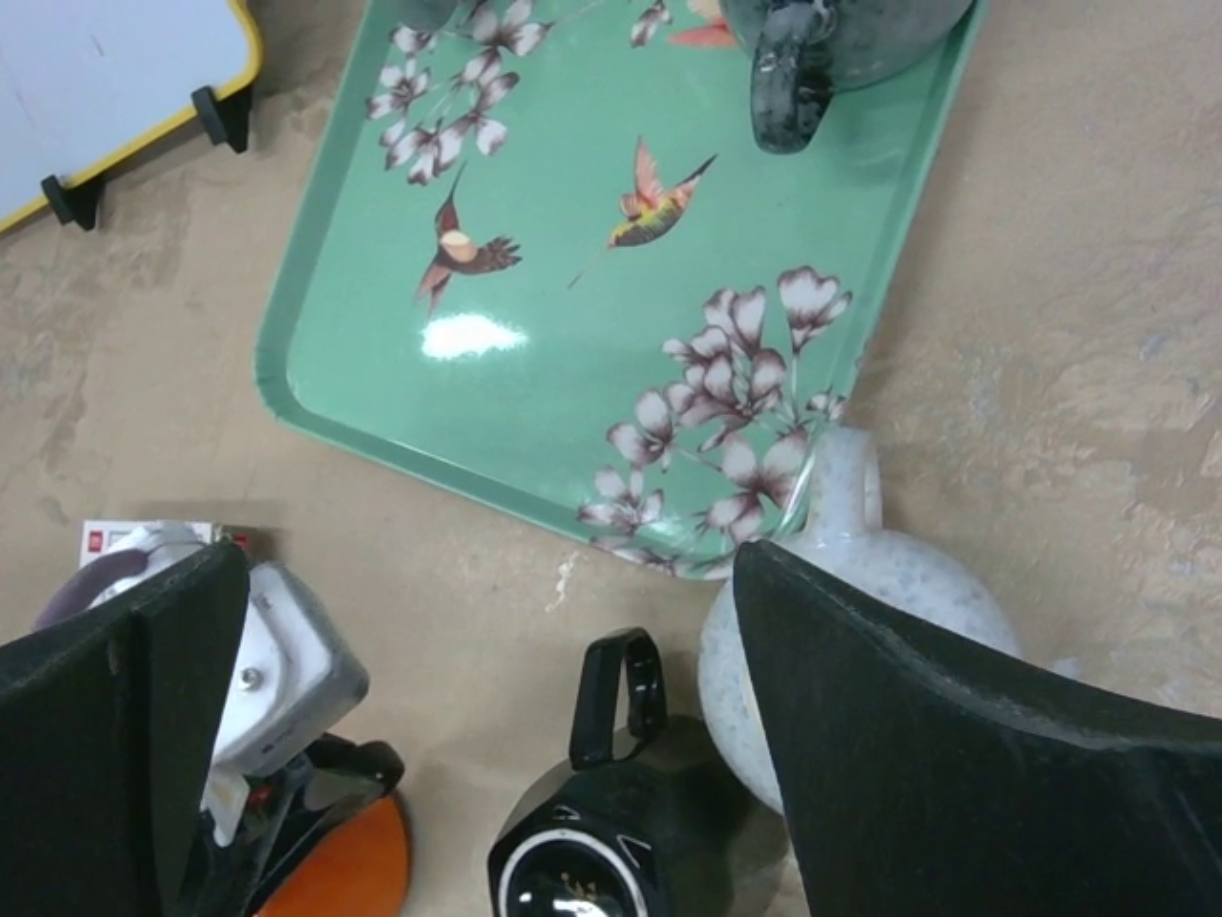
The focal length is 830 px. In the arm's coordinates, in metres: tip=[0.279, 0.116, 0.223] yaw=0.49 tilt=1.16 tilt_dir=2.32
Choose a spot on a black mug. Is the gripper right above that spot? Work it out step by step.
Black mug: pixel (615, 849)
Spot straight below the gripper: (765, 600)
Gap right in the picture ≈ -0.021 m
Gap up in the picture ≈ -0.073 m
Picture right, in the arm's axes = (cos(yaw), sin(yaw)) = (cos(0.49), sin(0.49)) = (0.882, 0.471)
Picture up, in the arm's axes = (-sin(yaw), cos(yaw)) = (-0.471, 0.882)
Move = gap right × picture right + gap up × picture up = -0.021 × (0.882, 0.471) + (-0.073) × (-0.471, 0.882) = (0.016, -0.074) m
Target = tip + move = (0.279, 0.116) + (0.016, -0.074) = (0.295, 0.042) m
Distance to move = √(0.016² + (-0.074)²) = 0.076 m
Lined up (within 0.02 m)? 0.076 ≥ 0.02, so no
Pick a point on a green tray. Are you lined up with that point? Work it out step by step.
Green tray: pixel (615, 402)
Spot straight below the gripper: (765, 600)
Gap right in the picture ≈ -0.059 m
Gap up in the picture ≈ 0.088 m
Picture right, in the arm's axes = (cos(yaw), sin(yaw)) = (cos(0.49), sin(0.49)) = (0.882, 0.471)
Picture up, in the arm's axes = (-sin(yaw), cos(yaw)) = (-0.471, 0.882)
Move = gap right × picture right + gap up × picture up = -0.059 × (0.882, 0.471) + 0.088 × (-0.471, 0.882) = (-0.093, 0.050) m
Target = tip + move = (0.279, 0.116) + (-0.093, 0.050) = (0.186, 0.166) m
Distance to move = √((-0.093)² + 0.050²) = 0.106 m
Lined up (within 0.02 m)? 0.106 ≥ 0.02, so no
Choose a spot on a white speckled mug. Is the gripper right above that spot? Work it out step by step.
White speckled mug: pixel (890, 564)
Spot straight below the gripper: (765, 600)
Gap right in the picture ≈ 0.053 m
Gap up in the picture ≈ 0.007 m
Picture right, in the arm's axes = (cos(yaw), sin(yaw)) = (cos(0.49), sin(0.49)) = (0.882, 0.471)
Picture up, in the arm's axes = (-sin(yaw), cos(yaw)) = (-0.471, 0.882)
Move = gap right × picture right + gap up × picture up = 0.053 × (0.882, 0.471) + 0.007 × (-0.471, 0.882) = (0.043, 0.031) m
Target = tip + move = (0.279, 0.116) + (0.043, 0.031) = (0.322, 0.147) m
Distance to move = √(0.043² + 0.031²) = 0.053 m
Lined up (within 0.02 m)? 0.053 ≥ 0.02, so no
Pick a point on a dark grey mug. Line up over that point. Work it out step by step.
Dark grey mug: pixel (829, 46)
Spot straight below the gripper: (765, 600)
Gap right in the picture ≈ 0.048 m
Gap up in the picture ≈ 0.186 m
Picture right, in the arm's axes = (cos(yaw), sin(yaw)) = (cos(0.49), sin(0.49)) = (0.882, 0.471)
Picture up, in the arm's axes = (-sin(yaw), cos(yaw)) = (-0.471, 0.882)
Move = gap right × picture right + gap up × picture up = 0.048 × (0.882, 0.471) + 0.186 × (-0.471, 0.882) = (-0.045, 0.187) m
Target = tip + move = (0.279, 0.116) + (-0.045, 0.187) = (0.234, 0.303) m
Distance to move = √((-0.045)² + 0.187²) = 0.192 m
Lined up to begin with (within 0.02 m)? 0.192 ≥ 0.02, so no
